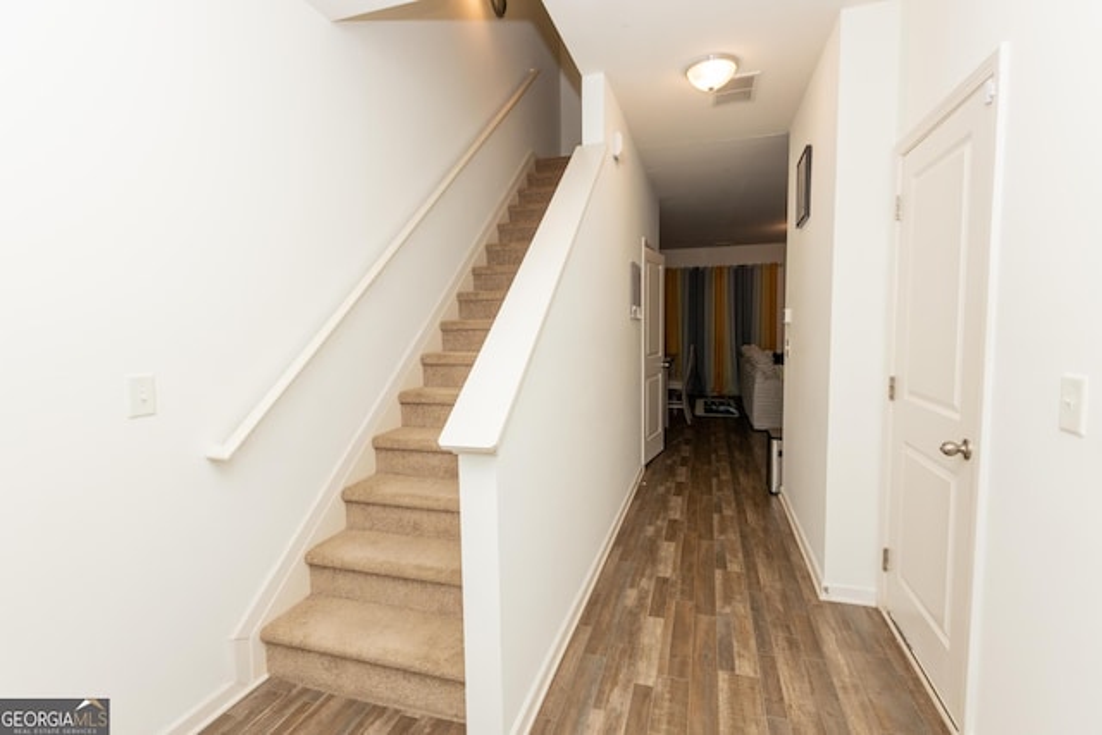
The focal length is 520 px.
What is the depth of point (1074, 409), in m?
1.10
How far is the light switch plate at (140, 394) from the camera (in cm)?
148.9
